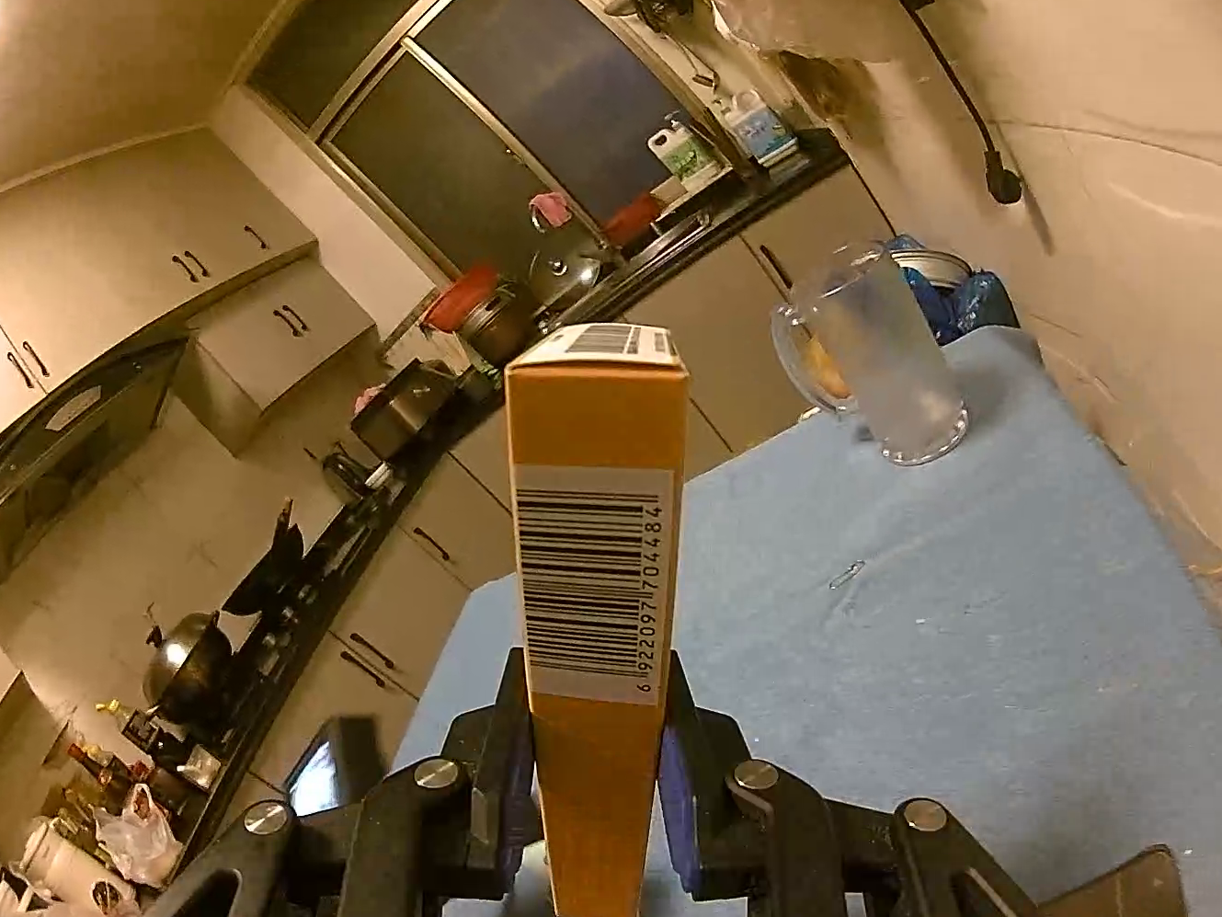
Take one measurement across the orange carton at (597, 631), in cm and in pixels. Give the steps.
Real size ≈ 2.4 cm
Opposite edges: (521, 631), (672, 631)
Size in the image = 672 - 521 = 151 px
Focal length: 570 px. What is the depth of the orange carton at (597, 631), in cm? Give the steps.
Distance = focal length * real size / size in the image = 570 * 2.4 / 151 = 9.1 cm
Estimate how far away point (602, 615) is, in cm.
8.8
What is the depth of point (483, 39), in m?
1.411
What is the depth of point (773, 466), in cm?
50.2
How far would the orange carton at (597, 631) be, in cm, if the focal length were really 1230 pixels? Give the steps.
Distance = focal length * real size / size in the image = 1230 * 2.4 / 151 = 19.5 cm
